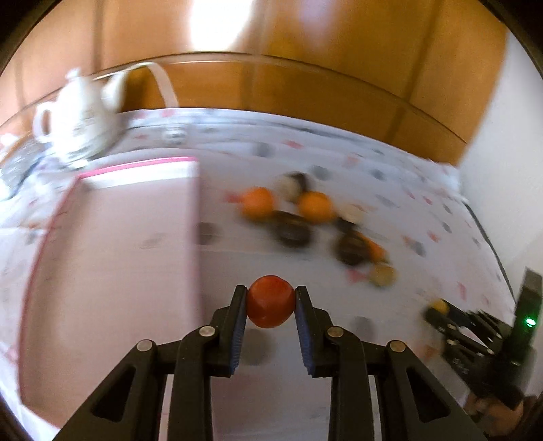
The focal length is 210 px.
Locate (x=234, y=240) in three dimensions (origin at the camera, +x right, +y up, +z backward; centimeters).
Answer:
(-3.5, -0.4, -20.7)

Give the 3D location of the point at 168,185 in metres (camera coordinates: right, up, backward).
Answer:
(-0.127, 0.064, -0.236)

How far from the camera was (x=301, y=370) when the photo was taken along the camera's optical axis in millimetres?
137

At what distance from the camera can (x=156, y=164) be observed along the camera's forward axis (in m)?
0.229

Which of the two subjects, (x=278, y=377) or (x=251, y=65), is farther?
(x=251, y=65)

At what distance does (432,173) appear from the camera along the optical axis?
1.503 feet

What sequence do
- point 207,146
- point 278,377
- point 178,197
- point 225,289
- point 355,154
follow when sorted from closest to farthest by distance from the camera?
point 278,377 < point 225,289 < point 178,197 < point 207,146 < point 355,154

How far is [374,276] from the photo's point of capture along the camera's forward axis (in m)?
0.198

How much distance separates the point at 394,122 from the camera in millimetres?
422

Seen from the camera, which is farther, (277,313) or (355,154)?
(355,154)

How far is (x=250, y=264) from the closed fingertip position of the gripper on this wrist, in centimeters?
6.6

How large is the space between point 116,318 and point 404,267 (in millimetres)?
323

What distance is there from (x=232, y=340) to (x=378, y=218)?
0.281 meters

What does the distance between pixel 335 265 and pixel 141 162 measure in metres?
0.271

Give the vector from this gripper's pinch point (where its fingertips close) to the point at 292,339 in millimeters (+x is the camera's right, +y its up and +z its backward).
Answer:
(19, -49, -23)

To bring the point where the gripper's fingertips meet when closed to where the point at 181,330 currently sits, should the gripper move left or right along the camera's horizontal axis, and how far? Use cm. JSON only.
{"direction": "left", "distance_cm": 6.8}

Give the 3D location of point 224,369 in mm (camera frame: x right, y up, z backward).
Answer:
(-17, -50, -65)

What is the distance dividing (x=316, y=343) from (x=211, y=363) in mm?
41

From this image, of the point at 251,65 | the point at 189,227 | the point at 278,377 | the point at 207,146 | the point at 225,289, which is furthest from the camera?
the point at 251,65

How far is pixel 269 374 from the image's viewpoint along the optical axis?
0.132m

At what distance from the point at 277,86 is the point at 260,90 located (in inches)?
1.52

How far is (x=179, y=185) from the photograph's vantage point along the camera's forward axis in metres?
0.238

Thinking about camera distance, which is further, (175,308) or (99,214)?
(99,214)

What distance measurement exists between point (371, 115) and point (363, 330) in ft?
1.614

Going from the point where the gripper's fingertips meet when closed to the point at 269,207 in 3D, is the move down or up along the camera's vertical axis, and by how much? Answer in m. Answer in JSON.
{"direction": "up", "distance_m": 0.064}

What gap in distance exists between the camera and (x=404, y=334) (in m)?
0.168

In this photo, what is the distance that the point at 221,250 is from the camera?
19.6cm
